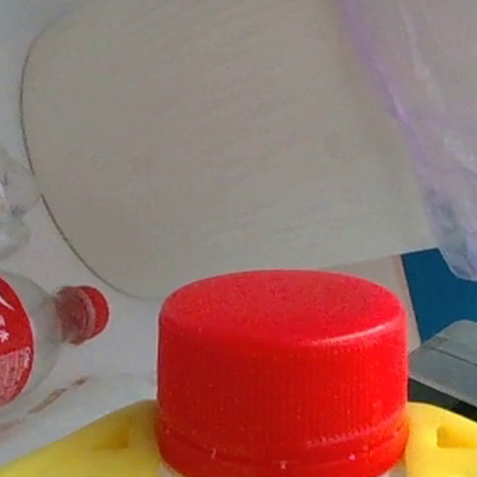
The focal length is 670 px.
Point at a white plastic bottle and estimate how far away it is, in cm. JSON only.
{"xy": [282, 374], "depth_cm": 6.7}
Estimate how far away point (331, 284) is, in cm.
8.8
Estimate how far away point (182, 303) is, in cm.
8.0
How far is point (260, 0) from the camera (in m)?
0.35
